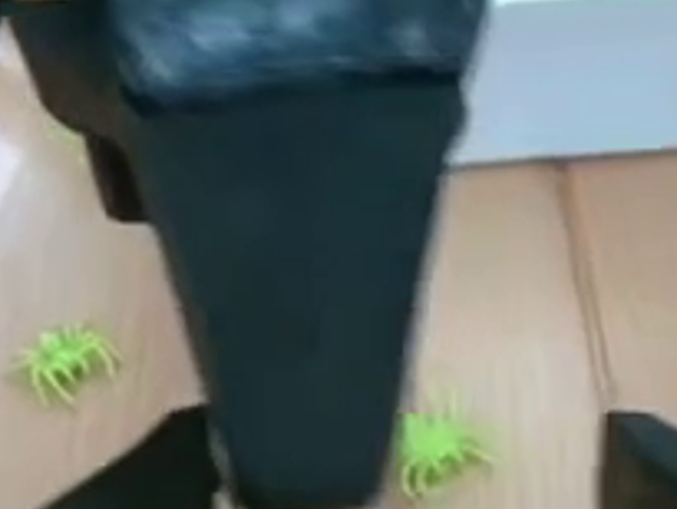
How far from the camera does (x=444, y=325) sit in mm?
282

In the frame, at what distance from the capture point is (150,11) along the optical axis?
0.302ft

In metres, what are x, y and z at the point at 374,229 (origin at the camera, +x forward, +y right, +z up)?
(0.093, 0.003, 0.002)

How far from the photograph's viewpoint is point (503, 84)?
307 mm

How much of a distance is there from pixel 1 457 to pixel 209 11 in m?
0.207

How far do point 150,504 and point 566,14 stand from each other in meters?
0.236

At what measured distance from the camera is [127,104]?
0.092 meters

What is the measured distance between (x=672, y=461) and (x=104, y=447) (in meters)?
0.199

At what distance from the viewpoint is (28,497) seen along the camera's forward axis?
259mm

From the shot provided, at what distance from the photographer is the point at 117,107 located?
0.305 ft

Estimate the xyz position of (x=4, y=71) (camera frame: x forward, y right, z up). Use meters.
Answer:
(0.439, -0.138, 0.076)

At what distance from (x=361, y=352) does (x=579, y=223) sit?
22.2 centimetres

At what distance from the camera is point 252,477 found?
89 mm

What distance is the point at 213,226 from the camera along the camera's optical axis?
0.300 ft

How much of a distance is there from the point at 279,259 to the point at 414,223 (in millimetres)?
12

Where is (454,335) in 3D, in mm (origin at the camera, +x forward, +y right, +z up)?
(278, 30, -21)

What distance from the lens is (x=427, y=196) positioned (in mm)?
94
